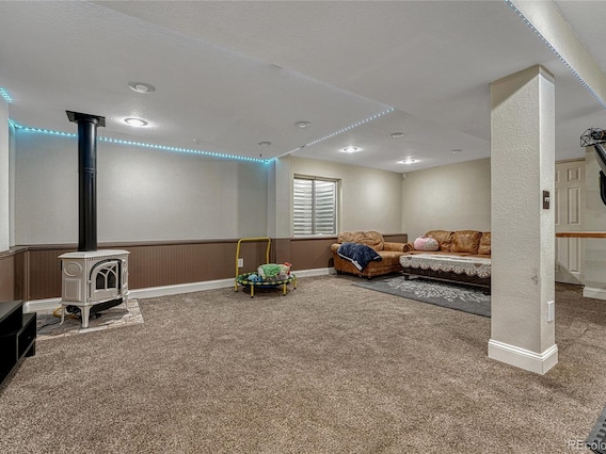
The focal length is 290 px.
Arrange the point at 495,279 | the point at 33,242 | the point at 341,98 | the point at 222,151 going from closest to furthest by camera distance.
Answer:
the point at 495,279 → the point at 341,98 → the point at 33,242 → the point at 222,151

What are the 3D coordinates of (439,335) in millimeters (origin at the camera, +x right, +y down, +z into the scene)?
(1312, 1048, 2874)

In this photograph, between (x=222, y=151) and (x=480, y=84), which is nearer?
(x=480, y=84)

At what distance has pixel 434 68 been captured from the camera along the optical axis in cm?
221

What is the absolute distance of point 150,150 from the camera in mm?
4573

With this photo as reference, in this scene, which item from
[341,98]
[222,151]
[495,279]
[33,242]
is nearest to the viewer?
[495,279]

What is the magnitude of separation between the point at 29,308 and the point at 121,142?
252cm

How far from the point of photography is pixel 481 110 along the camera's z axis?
9.75 ft

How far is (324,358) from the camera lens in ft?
7.73

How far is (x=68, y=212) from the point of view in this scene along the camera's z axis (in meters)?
4.01

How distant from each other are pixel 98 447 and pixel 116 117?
333 cm

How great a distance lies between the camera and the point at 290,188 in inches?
228

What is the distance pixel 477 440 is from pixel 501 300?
3.89ft

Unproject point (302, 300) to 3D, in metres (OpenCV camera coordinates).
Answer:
(-0.01, 1.05, 4.22)

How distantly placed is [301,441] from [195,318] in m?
2.34

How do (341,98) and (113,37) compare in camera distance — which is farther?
(341,98)

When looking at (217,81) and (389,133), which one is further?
(389,133)

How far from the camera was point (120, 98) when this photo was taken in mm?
2877

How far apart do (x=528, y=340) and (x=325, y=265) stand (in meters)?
4.36

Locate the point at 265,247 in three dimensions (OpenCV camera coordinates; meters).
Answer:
(-0.74, 0.40, 5.66)

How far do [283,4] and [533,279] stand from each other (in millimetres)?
2408

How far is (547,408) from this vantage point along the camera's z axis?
1730 millimetres

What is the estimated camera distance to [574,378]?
6.78 ft
